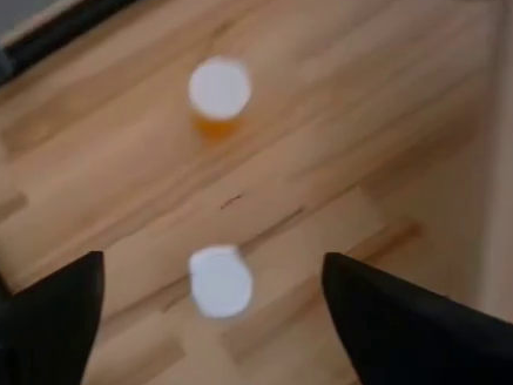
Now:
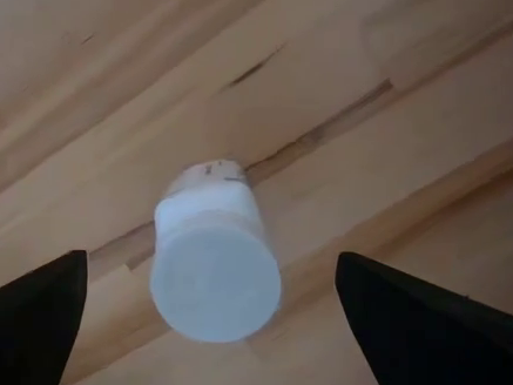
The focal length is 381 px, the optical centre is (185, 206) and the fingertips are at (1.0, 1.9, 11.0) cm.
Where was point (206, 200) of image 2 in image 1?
[221, 252]
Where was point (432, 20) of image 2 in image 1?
[322, 177]
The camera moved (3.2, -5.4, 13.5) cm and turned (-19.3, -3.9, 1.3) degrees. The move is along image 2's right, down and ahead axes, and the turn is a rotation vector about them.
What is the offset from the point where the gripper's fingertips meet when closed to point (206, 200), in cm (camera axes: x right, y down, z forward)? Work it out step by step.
In image 1: (221, 252)
Lens distortion: small
With the camera's turn undone = (221, 252) rotated by (19.3, 3.9, -1.3) degrees = (248, 121)
Disparity in y = 121 − 200 = -79 px
Pixels from centre = 121 − 206 = -85 px
Depth = (focal length × move down − pixels from centre × move ahead) ÷ disparity = (381 × (-5.4) − (-85) × 13.5) ÷ (-79) = (-2057.4 − (-1147.5)) ÷ (-79) = -909.9 ÷ (-79) = 11.5 cm
Right of the camera = (x − centre x) × depth ÷ focal length = (206 − 185) × 11.5 ÷ 381 = 0.6 cm
Down from the camera = (y − centre y) × depth ÷ focal length = (200 − 206) × 11.5 ÷ 381 = -0.2 cm
From the fingertips = (right, down, depth) − fingertips = (0.6, -0.2, 11.5) − (1.0, 1.9, 11.0) = (-0.4, -2.1, 0.5) cm
Between the fingers? maybe
